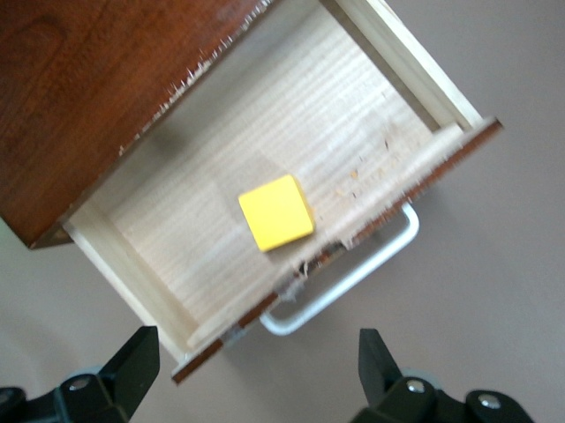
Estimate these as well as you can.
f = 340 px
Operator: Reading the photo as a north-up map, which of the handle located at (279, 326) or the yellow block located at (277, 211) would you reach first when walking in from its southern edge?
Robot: The handle
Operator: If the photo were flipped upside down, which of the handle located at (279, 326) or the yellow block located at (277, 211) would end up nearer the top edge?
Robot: The handle
